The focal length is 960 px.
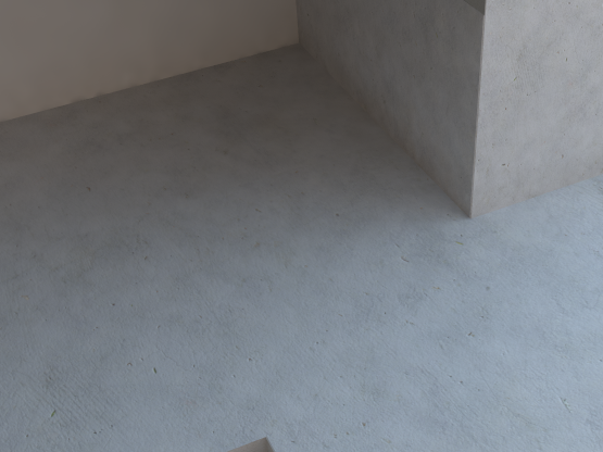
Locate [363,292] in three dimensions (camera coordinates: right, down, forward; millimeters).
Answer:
(154, 167, 2382)

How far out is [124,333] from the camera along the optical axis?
2324 millimetres

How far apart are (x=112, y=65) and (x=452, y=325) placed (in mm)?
1536

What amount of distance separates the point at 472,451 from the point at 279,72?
169 cm

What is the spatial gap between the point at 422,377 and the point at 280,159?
0.97 meters

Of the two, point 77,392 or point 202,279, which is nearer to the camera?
point 77,392

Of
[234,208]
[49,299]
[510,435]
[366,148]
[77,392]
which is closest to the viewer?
[510,435]

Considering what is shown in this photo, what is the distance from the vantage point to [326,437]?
2.02 meters

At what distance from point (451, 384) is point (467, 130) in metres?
0.69

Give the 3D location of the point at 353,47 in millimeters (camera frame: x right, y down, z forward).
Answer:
(160, -540, 2995)

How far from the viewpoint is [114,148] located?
2.97m

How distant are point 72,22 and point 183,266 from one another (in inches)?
39.3

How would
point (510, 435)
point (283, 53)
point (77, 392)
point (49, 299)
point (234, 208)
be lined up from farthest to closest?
point (283, 53)
point (234, 208)
point (49, 299)
point (77, 392)
point (510, 435)

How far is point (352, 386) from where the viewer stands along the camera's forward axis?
84.0 inches

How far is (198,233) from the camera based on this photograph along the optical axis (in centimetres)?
262

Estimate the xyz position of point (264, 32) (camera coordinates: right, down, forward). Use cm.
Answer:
(-12, -65, 336)

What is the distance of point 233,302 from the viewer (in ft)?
7.82

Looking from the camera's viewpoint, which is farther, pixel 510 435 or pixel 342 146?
pixel 342 146

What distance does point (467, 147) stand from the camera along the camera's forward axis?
8.16 feet

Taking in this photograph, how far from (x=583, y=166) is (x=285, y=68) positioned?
1.11m

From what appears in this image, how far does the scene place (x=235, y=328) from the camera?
2.31m

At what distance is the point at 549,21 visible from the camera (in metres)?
2.32

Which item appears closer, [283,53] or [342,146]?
[342,146]
